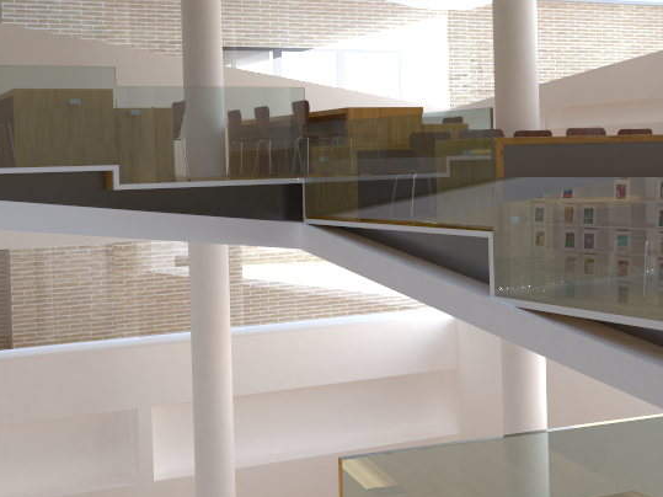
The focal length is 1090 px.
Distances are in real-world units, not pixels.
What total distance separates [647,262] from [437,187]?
78.1 inches

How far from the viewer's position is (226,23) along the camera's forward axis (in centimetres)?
1375

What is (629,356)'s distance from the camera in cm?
600

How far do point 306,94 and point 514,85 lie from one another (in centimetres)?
420

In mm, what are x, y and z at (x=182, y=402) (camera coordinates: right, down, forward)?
(-1886, 1949, 14029)

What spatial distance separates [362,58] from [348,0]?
793mm

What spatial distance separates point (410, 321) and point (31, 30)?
6.20 meters

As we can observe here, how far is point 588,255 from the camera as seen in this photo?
20.6 feet

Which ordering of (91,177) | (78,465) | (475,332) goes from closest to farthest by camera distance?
(91,177)
(78,465)
(475,332)

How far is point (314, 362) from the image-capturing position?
14298 mm

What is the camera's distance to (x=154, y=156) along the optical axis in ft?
28.4

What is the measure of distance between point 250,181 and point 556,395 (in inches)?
230

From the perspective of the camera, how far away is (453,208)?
7.38 m

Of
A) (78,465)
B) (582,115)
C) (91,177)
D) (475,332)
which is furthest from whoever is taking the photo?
(475,332)

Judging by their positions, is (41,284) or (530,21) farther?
(41,284)

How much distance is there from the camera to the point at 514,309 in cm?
682

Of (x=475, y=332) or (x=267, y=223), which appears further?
(x=475, y=332)

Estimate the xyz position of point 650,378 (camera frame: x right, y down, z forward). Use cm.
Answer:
(171, 69, 587)

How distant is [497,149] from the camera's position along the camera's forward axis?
6.99 meters

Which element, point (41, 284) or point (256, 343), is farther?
point (256, 343)

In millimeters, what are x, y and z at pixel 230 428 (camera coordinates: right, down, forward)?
(-1083, 1930, 11905)

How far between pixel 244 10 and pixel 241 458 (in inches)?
228

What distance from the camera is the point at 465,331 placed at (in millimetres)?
14971
